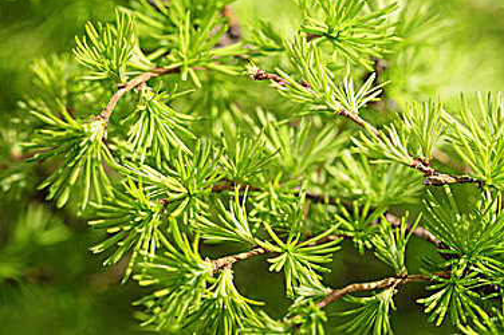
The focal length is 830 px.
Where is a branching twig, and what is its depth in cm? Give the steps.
Pixel: (358, 119)
Edge pixels: (256, 69), (479, 184)
Size in the image = √((479 - 256)² + (184 - 69)²) = 251 px
Physical size ≈ 9.0 cm
Distance from the camera = focal length · physical size / size in the image = 830 · 9.0 / 251 = 29.8 cm
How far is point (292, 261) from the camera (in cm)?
30.1
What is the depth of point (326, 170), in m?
0.37
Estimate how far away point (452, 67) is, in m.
0.44
